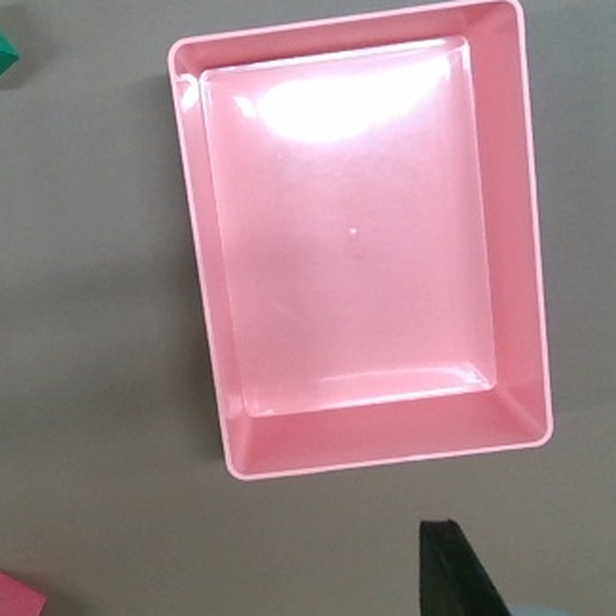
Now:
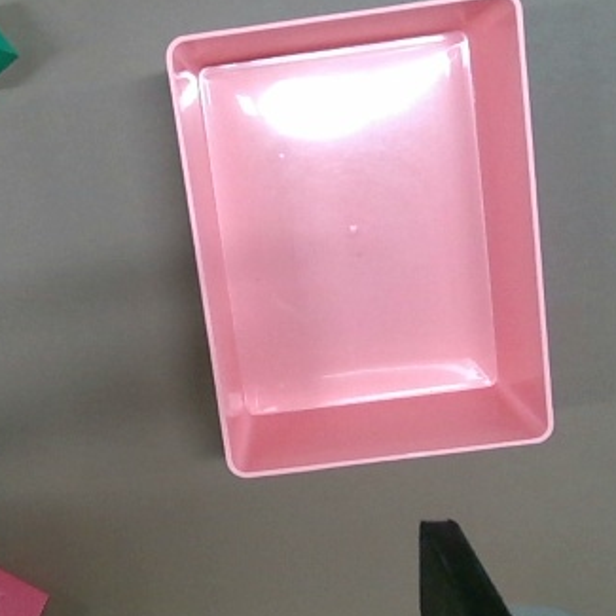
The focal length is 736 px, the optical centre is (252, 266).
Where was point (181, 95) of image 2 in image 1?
[182, 97]
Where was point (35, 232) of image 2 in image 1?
[35, 233]
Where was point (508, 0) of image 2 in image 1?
[510, 5]
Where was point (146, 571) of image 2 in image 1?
[145, 573]
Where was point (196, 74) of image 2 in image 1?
[197, 77]
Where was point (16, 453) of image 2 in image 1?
[14, 455]
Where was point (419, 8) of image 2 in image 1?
[421, 12]
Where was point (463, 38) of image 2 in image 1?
[464, 42]
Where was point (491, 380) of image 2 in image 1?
[490, 383]
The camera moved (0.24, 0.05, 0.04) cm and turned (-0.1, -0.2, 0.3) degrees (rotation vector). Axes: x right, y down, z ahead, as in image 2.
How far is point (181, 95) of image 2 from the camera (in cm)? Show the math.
Match in image 1: (182, 97)
Lens distortion: small
Without the rotation = (182, 97) rotated by (0.1, 0.2, -0.3) degrees = (184, 96)
Disparity in x = 184 - 181 = 3 px, too small to triangulate
Depth: about 52.4 cm
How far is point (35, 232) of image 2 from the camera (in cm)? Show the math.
Match in image 1: (35, 233)
Lens distortion: small
Without the rotation = (35, 233) rotated by (0.1, 0.2, -0.3) degrees = (38, 233)
Disparity in x = 38 - 35 = 3 px, too small to triangulate
Depth: about 62.1 cm
